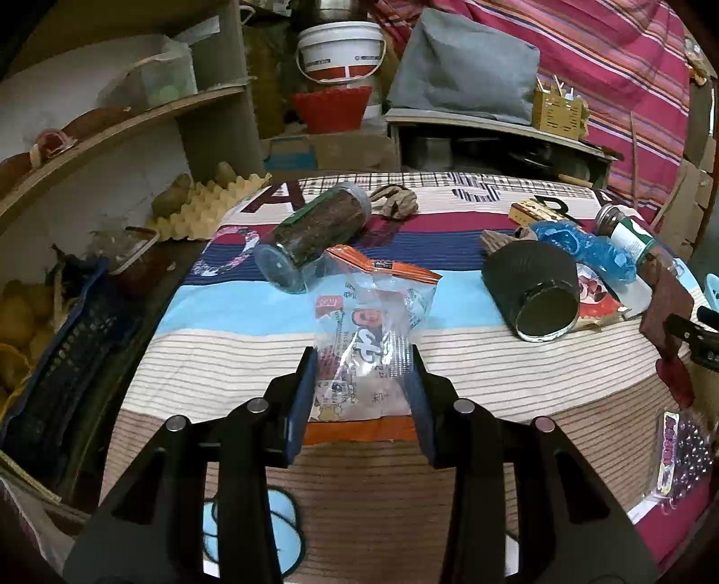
- Tell me: point [525, 217] or point [177, 81], which is nearer the camera?
= point [525, 217]
- From this vantage point, how far off is point [501, 174] (inches)?
= 31.3
- Please determine whether point [254, 86] is closer to the camera than point [560, 382].
= no
